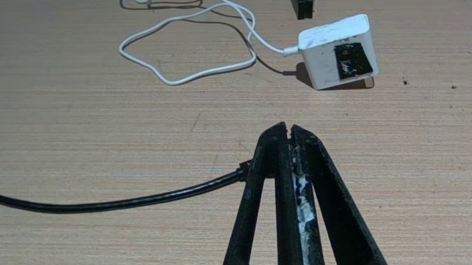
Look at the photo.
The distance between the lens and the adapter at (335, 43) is 36 centimeters.
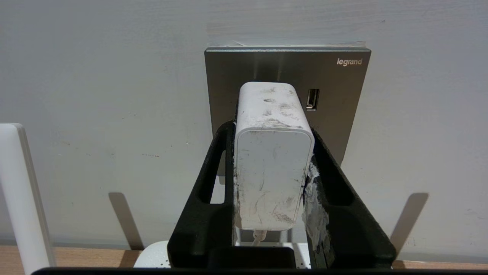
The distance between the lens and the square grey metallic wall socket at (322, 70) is 13 centimeters.
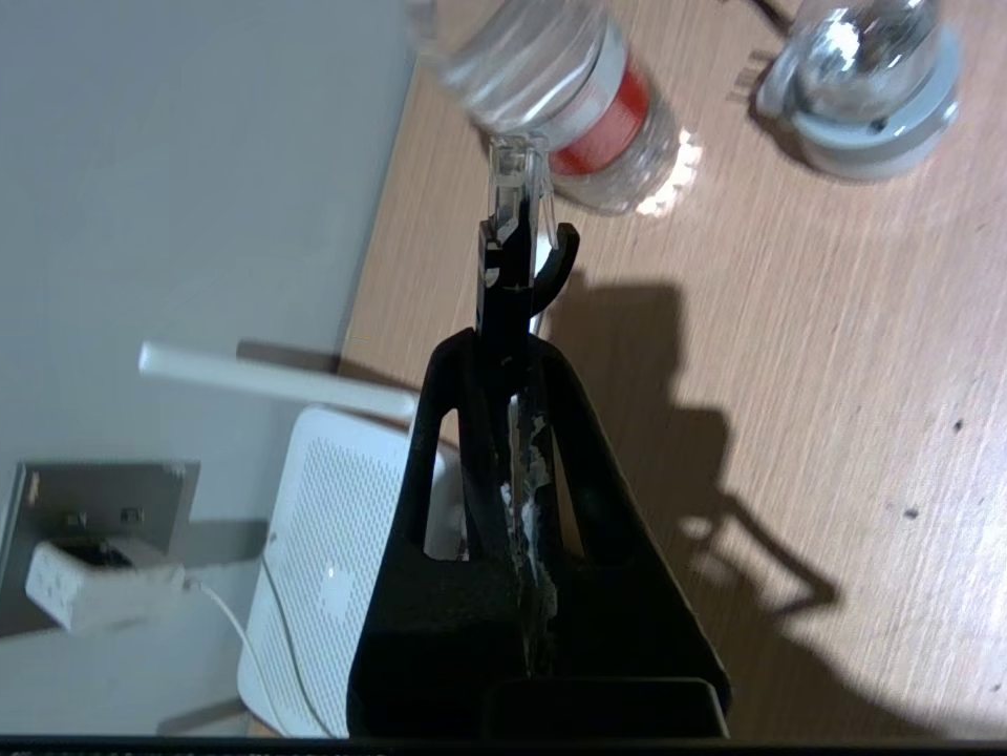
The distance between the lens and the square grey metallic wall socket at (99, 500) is 34 centimeters.
